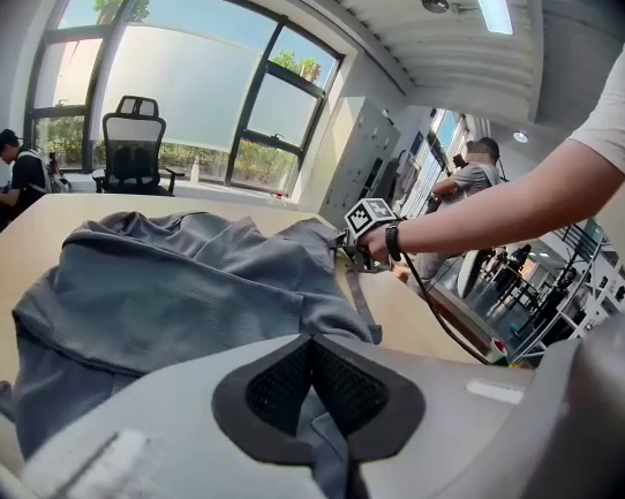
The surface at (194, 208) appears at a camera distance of 41.5 centimetres.
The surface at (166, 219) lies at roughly 30.0 centimetres from the camera.
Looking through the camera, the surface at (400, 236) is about 31.0 centimetres away.
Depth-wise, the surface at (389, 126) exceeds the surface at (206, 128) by 31.5 centimetres.
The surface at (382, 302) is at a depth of 37.7 centimetres.
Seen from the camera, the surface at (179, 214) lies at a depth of 31.5 centimetres.
